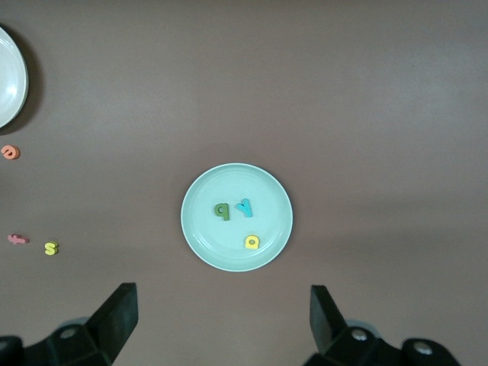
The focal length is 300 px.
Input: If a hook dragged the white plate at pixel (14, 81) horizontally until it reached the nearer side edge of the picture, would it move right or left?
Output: left
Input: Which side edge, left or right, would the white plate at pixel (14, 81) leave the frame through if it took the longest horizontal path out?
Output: right
